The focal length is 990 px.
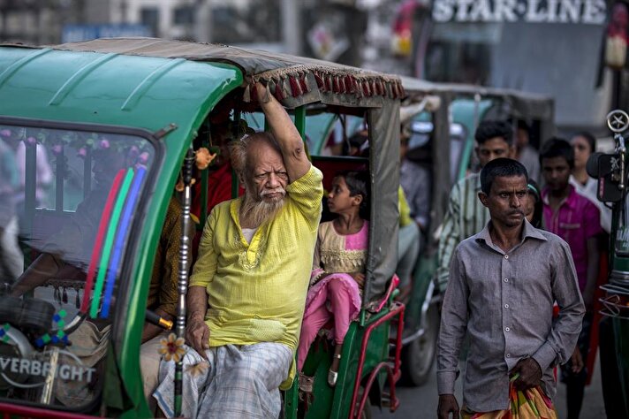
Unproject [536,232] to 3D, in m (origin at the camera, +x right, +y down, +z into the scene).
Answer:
(0.95, 0.10, 4.23)

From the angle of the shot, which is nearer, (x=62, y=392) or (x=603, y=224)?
(x=62, y=392)

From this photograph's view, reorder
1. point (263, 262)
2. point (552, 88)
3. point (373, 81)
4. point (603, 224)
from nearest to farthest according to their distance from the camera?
point (263, 262) < point (373, 81) < point (603, 224) < point (552, 88)

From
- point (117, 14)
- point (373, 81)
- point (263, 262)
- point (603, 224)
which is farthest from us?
point (117, 14)

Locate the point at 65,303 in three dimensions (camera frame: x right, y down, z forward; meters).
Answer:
(-0.91, 0.34, 3.61)

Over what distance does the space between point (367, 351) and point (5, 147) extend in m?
2.27

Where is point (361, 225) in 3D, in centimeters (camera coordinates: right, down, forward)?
(26, 9, 543)

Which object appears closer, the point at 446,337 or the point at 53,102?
the point at 53,102

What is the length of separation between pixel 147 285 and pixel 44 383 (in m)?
0.51

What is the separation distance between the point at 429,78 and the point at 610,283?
954cm

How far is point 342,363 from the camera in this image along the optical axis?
493 cm

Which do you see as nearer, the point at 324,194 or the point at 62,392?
the point at 62,392

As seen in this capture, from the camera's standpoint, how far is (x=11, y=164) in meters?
3.80

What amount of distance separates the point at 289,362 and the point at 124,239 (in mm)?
1081

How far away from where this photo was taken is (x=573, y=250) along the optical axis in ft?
20.0

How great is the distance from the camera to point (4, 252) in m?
3.73

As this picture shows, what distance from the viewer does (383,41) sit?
53312mm

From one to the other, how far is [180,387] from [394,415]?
11.7 feet

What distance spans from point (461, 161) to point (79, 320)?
228 inches

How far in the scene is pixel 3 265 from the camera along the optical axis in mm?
3713

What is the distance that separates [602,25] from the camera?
13312mm

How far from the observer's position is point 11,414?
346cm

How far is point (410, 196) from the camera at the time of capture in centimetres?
834
